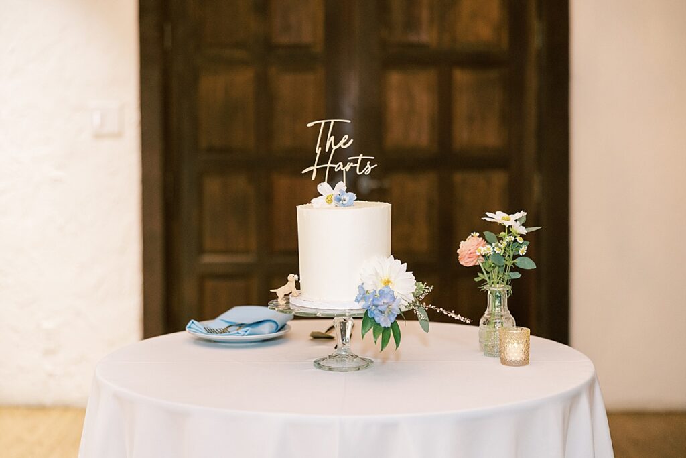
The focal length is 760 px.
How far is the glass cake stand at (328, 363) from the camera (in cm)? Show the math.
Endpoints: (269, 302), (372, 363)
Physical size ≈ 25.2 cm
Size in the image = sqrt((372 - 269)^2 + (363 - 302)^2) = 120 px
Distance from the camera = focal length * physical size / size in the image = 760 * 25.2 / 120 = 159.6 cm
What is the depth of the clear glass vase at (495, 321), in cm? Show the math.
Endpoints: (504, 285), (491, 357)
Physical size ≈ 16.3 cm
Size in the image = sqrt((504 - 491)^2 + (357 - 285)^2) = 73 px
Distance from the camera = focal length * physical size / size in the image = 760 * 16.3 / 73 = 169.7 cm
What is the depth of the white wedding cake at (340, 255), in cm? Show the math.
Endpoints: (357, 200), (357, 309)
Physical size ≈ 22.1 cm
Size in the image = 309 - 200 = 109 px
Distance from the camera = focal length * physical size / size in the image = 760 * 22.1 / 109 = 154.1 cm
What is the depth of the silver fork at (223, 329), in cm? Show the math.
Endpoints: (204, 330), (244, 326)
Physical size ≈ 9.7 cm
Size in the image = sqrt((244 - 204)^2 + (330 - 326)^2) = 40 px
Distance from the camera = focal length * physical size / size in the image = 760 * 9.7 / 40 = 184.3 cm
